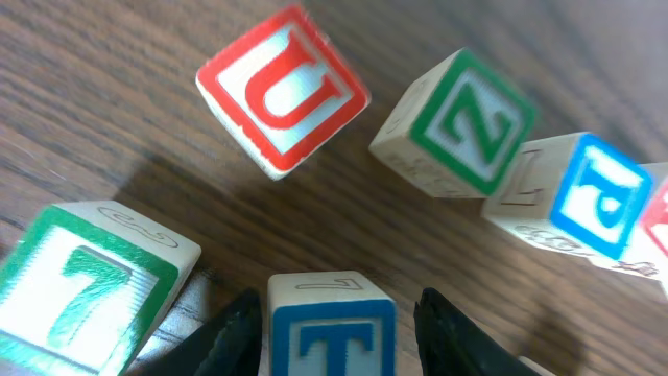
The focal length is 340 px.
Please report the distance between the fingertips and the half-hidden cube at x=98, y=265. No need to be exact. 6cm
